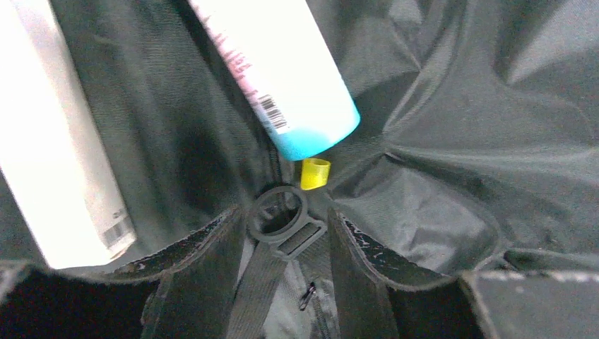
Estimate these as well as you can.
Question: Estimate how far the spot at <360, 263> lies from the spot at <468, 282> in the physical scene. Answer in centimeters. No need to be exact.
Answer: 4cm

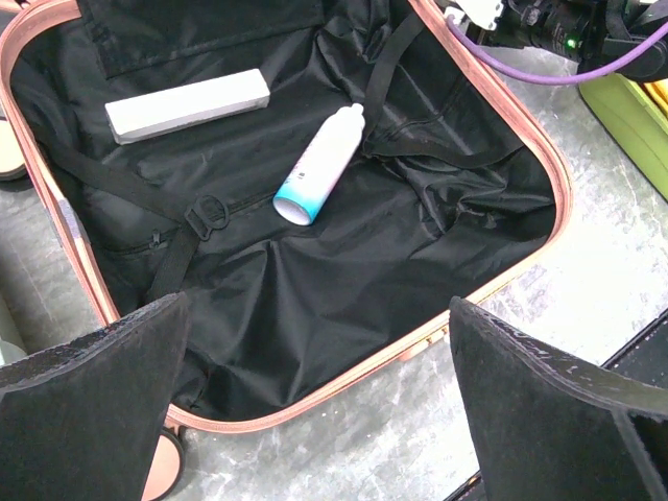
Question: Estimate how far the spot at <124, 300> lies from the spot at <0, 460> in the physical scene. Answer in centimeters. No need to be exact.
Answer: 30cm

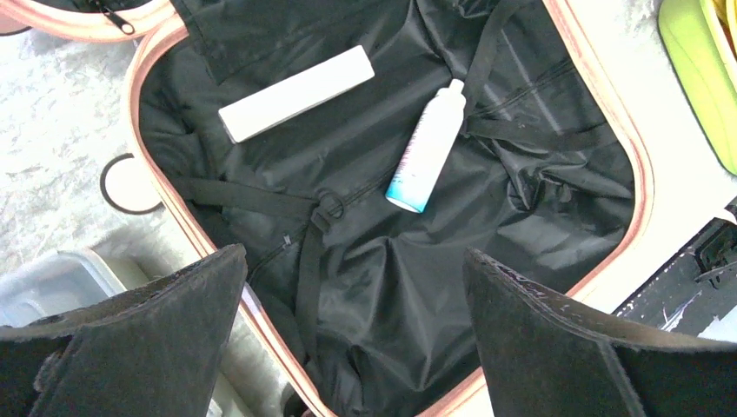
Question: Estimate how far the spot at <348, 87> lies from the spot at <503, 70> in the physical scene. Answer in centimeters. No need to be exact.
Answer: 18cm

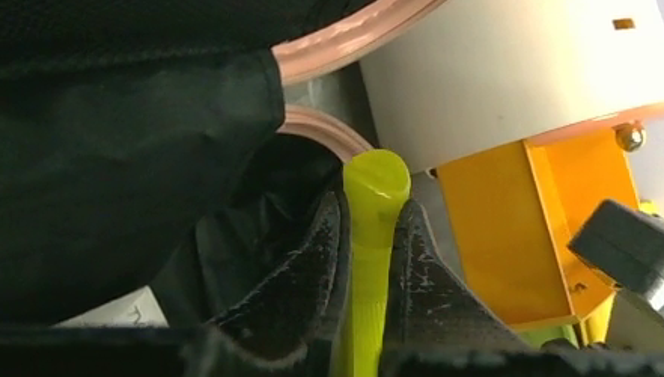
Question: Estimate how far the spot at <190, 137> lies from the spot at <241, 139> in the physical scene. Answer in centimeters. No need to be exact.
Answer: 3cm

